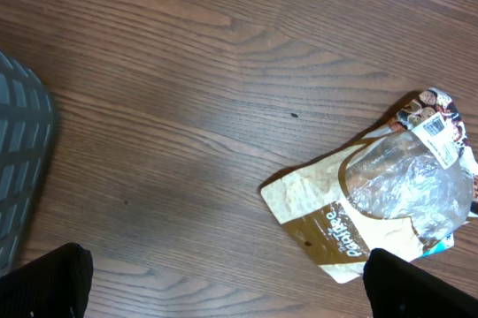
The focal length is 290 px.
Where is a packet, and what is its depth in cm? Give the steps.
Location: (382, 197)
Edge pixels: (303, 249), (471, 149)
Apparent span = √((471 − 303)² + (249 − 149)²) = 196 px
Real span ≈ 20.4 cm
Distance from the camera = focal length × real span / apparent span = 290 × 20.4 / 196 = 30.2 cm
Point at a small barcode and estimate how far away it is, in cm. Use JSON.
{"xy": [434, 126], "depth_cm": 28.5}
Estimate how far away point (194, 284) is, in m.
0.321
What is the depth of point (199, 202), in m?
0.314
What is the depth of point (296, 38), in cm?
31.0
